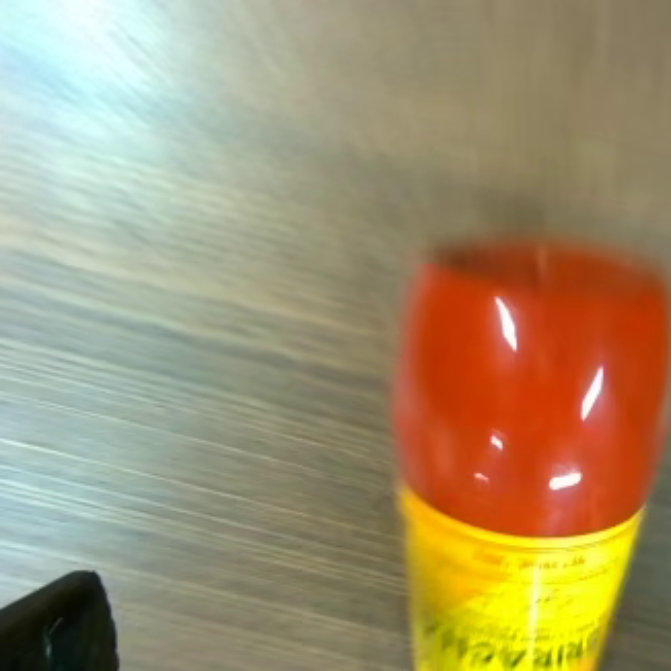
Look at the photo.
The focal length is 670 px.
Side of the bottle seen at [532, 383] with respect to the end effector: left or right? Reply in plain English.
Confirmed: right.

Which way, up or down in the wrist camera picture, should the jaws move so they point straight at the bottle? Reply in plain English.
I'd say up.

